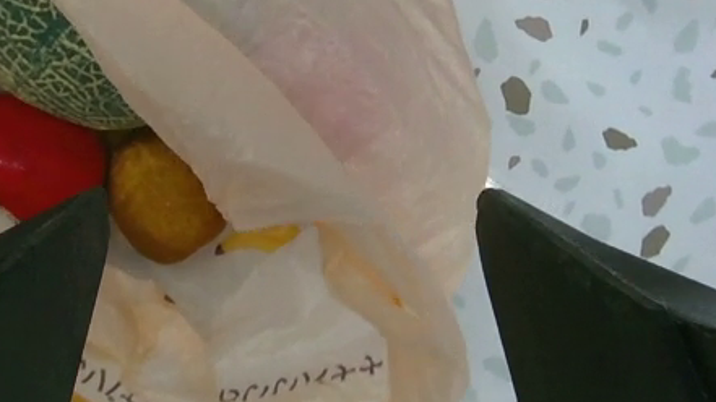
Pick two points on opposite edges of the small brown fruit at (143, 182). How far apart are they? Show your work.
Real size ≈ 6.2 cm
Edges: (118, 144), (191, 253)
Size in pixels = √((191 - 118)² + (253 - 144)²) = 131 px
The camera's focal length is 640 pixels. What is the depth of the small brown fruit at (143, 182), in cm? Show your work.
Depth = focal length · real size / size in pixels = 640 · 6.2 / 131 = 30.3 cm
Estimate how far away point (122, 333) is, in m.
0.250
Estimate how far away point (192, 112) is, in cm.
17.8
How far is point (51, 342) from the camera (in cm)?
11.5
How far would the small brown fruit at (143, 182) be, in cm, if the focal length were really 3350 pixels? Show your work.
Depth = focal length · real size / size in pixels = 3350 · 6.2 / 131 = 158.5 cm
